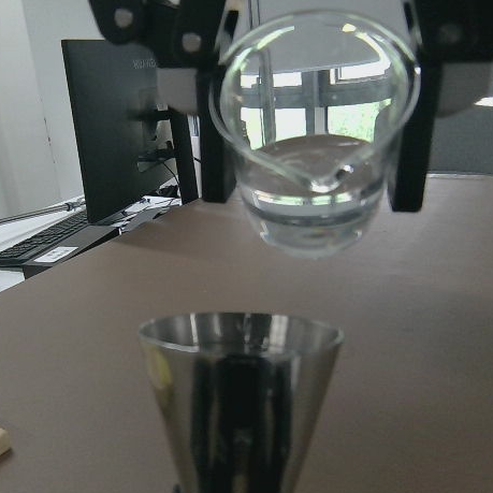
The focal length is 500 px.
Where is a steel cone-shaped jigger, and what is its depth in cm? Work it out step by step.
Position in the image: (238, 379)
Endpoints: (159, 405), (320, 405)
Span in the image = 320 - 159 = 161 px
True span ≈ 3.3 cm
Depth = focal length · true span / span in the image = 500 · 3.3 / 161 = 10.2 cm
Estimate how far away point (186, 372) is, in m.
0.097
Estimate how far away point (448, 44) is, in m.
0.114
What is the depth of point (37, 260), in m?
0.970
